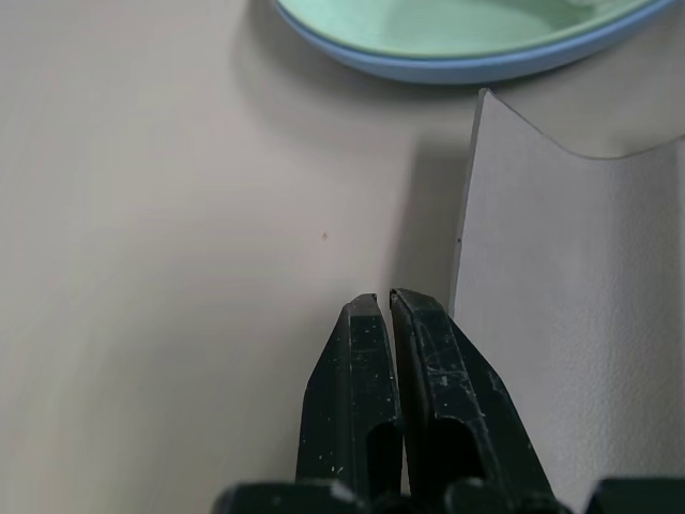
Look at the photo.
From the lens, pixel [275, 119] is about 20.0 cm away.
Of the light blue plate located at [450, 73] and pixel [491, 332], the more distant from the viewpoint is the light blue plate located at [450, 73].
Relative to the camera, pixel [524, 51] sits at a depth of 14.0 cm.
Looking through the camera, pixel [610, 120] is about 14.9 cm away.
Given pixel [647, 382] and pixel [452, 413], the farther one from the lens is pixel [647, 382].
The camera is separated from pixel [232, 54] by 22.8 cm.
The light blue plate located at [450, 73] and pixel [524, 51] are 2.5 cm apart.
